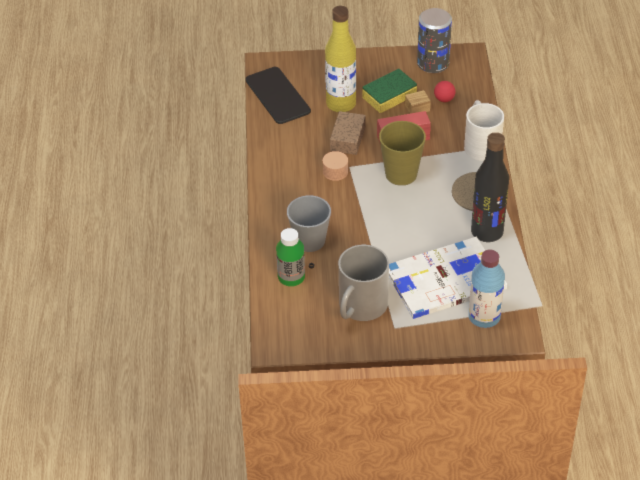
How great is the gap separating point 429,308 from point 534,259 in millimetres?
1136

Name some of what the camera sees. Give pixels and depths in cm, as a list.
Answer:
- sponge [388, 90]: 294.0 cm
- mug [363, 283]: 249.9 cm

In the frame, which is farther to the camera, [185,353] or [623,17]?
[623,17]

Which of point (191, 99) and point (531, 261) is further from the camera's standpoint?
point (191, 99)

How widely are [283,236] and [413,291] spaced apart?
249 millimetres

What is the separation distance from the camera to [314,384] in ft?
7.258

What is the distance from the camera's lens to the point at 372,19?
4305mm

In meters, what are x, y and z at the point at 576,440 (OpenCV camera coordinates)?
(0.569, 0.445, 3.282)

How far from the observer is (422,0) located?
14.311ft

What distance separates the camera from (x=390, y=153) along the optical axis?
8.952ft

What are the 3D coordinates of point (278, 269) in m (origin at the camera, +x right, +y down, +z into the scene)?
(-0.073, 0.052, 2.618)

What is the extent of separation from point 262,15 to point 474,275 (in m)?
2.019

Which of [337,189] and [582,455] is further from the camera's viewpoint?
[582,455]

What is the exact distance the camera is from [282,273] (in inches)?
102.87

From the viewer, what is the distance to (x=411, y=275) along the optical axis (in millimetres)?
2624

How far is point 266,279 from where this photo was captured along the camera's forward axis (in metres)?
2.644

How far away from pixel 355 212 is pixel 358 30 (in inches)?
63.66

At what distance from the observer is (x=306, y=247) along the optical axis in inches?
105.37
